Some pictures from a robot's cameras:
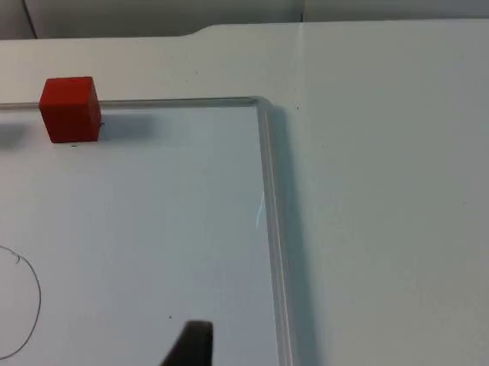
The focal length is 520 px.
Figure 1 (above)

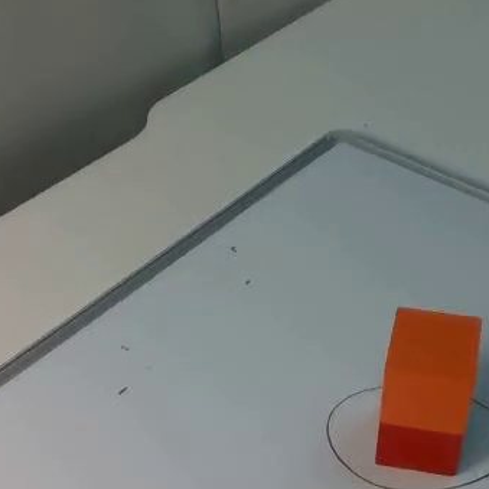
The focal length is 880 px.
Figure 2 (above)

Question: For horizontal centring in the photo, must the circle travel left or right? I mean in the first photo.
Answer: Right.

